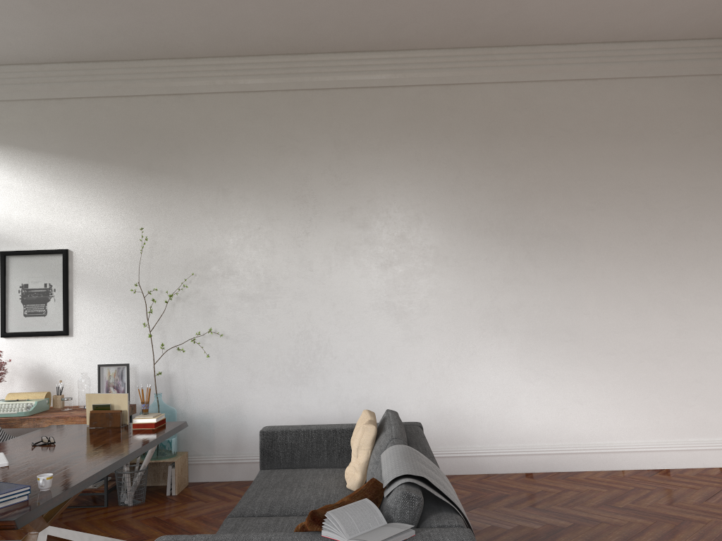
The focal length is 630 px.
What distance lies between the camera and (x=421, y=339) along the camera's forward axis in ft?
19.1

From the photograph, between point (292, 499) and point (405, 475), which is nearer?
point (405, 475)

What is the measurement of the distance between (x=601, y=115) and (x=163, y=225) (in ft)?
14.0

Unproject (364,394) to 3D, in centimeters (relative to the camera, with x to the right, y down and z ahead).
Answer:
(4, 103, 580)

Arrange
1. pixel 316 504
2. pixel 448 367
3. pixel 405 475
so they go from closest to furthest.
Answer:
pixel 405 475, pixel 316 504, pixel 448 367

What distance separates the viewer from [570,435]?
227 inches

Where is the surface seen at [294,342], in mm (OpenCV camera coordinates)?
(-622, 548, 5839)

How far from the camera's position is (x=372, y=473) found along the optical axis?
3.70m

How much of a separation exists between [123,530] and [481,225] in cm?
392

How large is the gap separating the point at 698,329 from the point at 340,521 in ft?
15.6

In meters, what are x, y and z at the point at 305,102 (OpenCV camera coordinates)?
(-0.53, -1.73, 5.95)

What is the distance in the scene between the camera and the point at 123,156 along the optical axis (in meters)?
5.95

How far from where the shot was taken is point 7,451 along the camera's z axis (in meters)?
3.69

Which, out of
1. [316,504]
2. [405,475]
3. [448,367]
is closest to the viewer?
[405,475]

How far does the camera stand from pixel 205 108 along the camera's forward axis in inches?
235

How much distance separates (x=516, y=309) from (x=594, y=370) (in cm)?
91

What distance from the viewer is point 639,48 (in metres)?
5.90

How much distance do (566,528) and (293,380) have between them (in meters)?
2.68

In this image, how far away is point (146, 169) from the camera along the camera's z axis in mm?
5944

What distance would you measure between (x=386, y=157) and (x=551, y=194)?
1.59 m

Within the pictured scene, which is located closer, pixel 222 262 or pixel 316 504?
pixel 316 504

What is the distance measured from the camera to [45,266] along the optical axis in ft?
19.4
